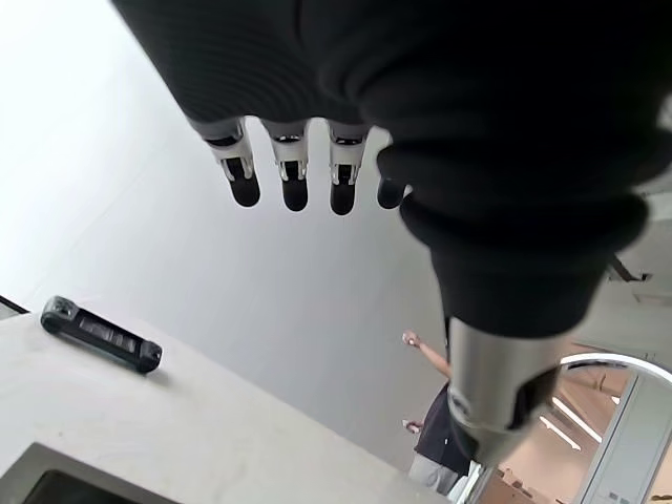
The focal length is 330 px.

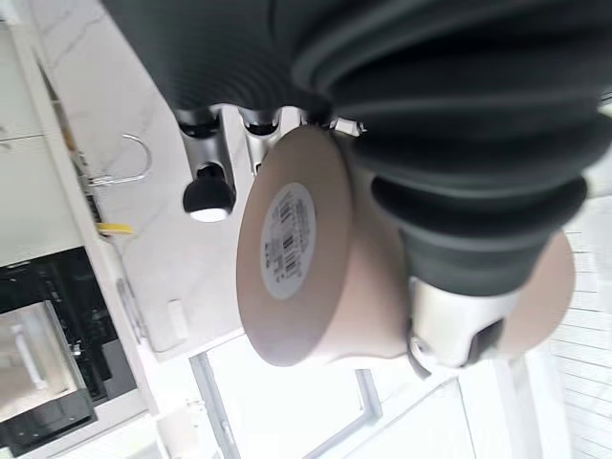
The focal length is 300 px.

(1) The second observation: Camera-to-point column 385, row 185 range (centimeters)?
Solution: Approximately 7.2 cm
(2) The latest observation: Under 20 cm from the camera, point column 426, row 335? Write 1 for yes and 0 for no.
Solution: 1
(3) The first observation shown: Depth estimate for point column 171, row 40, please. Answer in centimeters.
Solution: Approximately 6.8 cm
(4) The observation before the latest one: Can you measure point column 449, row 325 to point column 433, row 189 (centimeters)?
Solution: Approximately 4.5 cm
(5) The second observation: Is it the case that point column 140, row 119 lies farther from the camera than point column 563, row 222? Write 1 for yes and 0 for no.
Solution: 1
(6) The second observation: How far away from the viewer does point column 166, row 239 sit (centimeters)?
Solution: Approximately 106.9 cm
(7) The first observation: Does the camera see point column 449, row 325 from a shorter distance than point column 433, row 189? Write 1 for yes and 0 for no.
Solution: 0
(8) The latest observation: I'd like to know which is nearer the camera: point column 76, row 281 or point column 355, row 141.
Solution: Point column 355, row 141
